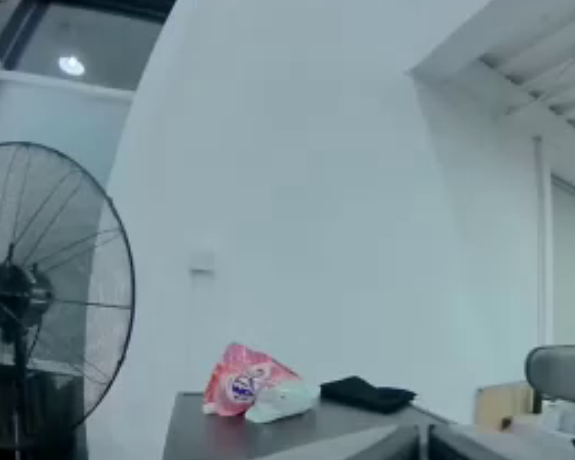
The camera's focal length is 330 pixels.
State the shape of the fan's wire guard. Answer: Round, like a circle
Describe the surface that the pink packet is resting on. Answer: It is resting on a flat, dark grey tabletop.
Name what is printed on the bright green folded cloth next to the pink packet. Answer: The folded cloth-like item there is black, not green, and no print is visible on it.
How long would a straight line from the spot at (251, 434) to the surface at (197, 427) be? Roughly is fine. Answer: 0.1 meters
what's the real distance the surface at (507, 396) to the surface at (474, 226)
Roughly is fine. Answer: 1.0 meters
